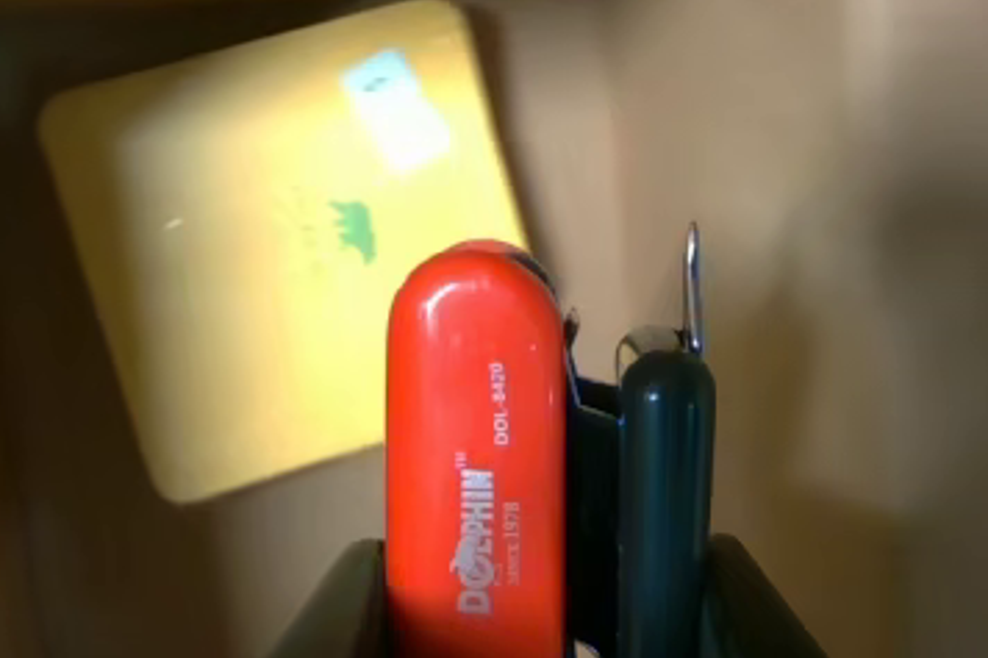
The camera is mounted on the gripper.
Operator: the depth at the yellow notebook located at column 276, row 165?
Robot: I'd say 6.5 in.
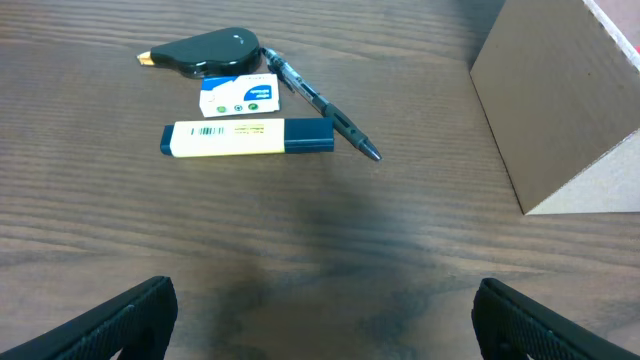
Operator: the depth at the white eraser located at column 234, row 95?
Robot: I'd say 9.2 in.
